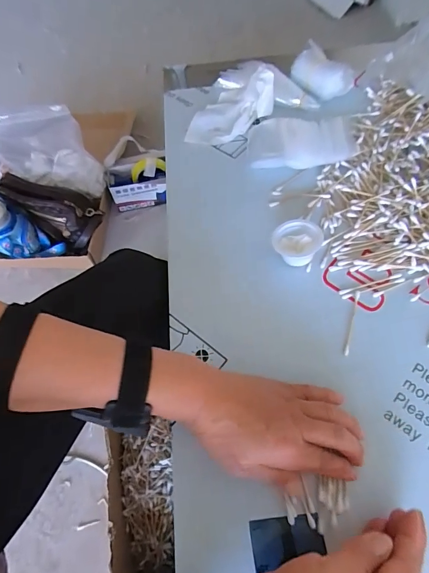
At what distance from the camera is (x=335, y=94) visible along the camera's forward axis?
0.52 m

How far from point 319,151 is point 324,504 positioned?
0.40 m

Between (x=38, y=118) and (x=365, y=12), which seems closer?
(x=38, y=118)

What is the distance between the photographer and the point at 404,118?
0.49 m

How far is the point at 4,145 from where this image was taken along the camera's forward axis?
2.787 feet

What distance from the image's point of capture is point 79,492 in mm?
738

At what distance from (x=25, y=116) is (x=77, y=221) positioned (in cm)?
24.5

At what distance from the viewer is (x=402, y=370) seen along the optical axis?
36.6cm

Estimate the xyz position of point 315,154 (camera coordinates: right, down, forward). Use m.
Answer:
(0.130, -0.171, 0.480)

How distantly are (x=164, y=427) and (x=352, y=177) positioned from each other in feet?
1.79

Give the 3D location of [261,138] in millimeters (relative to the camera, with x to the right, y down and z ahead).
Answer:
(64, -203, 510)

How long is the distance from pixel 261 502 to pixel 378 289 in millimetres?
245

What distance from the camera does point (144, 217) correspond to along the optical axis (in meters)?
1.07

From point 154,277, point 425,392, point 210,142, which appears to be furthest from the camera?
point 210,142

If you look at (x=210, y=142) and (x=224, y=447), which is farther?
(x=210, y=142)

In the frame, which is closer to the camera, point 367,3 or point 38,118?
point 38,118

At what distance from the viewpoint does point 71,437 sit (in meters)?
0.38

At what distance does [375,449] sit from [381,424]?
2.4 cm

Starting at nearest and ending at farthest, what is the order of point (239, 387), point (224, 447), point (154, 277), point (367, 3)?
point (224, 447) → point (239, 387) → point (154, 277) → point (367, 3)

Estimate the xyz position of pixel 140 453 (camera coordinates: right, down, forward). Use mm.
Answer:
(-137, 309, 688)

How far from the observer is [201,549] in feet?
1.02

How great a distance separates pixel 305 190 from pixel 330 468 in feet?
1.05

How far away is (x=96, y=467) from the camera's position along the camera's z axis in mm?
756
